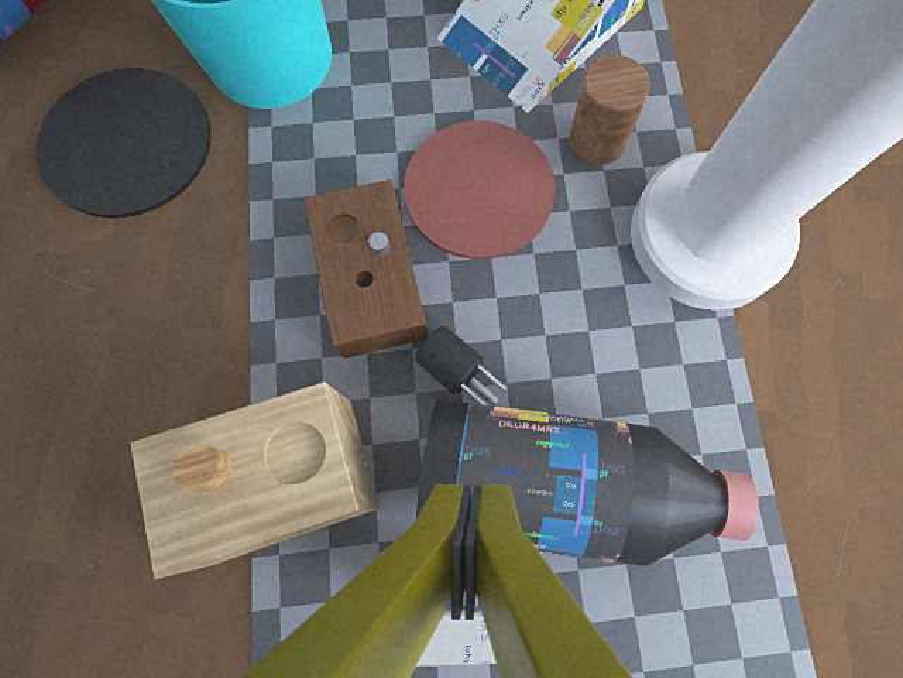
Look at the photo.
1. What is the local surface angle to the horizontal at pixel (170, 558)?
About 0°.
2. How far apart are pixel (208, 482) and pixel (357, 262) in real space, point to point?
About 126 millimeters.
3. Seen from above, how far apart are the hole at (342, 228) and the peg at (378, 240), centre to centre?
About 23 millimeters.
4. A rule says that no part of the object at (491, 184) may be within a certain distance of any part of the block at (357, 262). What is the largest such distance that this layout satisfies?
About 4 millimeters.
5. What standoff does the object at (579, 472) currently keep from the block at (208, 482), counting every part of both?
About 24 millimeters.
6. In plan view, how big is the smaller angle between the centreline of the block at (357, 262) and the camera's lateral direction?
About 77°.
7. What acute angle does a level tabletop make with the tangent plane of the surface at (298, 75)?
About 86°.
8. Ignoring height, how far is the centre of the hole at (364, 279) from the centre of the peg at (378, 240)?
About 19 millimeters.
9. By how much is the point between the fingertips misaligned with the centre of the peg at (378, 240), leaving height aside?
About 138 millimeters.
